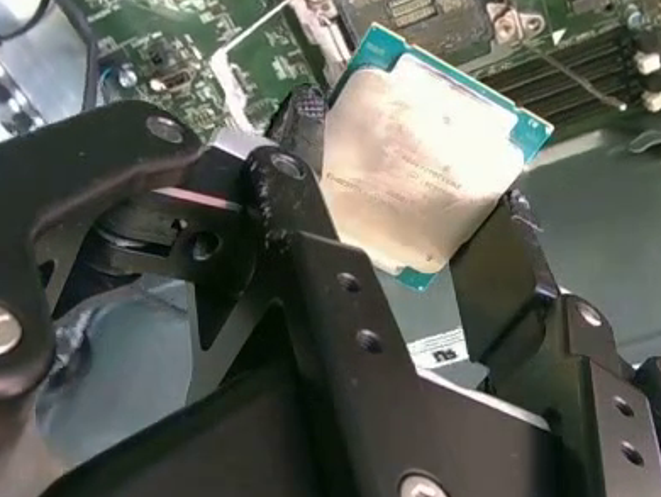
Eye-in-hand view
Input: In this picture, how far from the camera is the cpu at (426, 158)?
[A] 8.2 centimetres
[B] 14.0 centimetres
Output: [B] 14.0 centimetres
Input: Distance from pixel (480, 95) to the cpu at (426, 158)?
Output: 1.7 centimetres
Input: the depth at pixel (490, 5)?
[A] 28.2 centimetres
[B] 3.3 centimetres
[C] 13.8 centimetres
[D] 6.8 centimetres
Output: [A] 28.2 centimetres
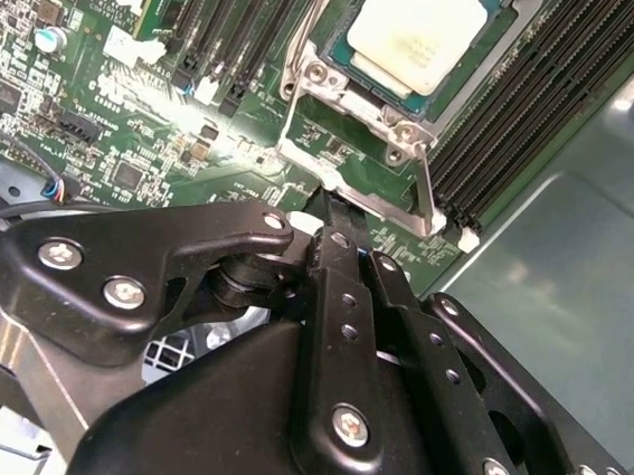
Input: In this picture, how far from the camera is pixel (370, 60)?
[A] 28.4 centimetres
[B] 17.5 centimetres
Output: [B] 17.5 centimetres
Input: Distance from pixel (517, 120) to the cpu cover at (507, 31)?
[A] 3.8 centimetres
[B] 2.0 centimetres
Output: [A] 3.8 centimetres
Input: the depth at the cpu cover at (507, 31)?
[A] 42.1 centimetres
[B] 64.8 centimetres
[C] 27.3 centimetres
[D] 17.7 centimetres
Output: [D] 17.7 centimetres
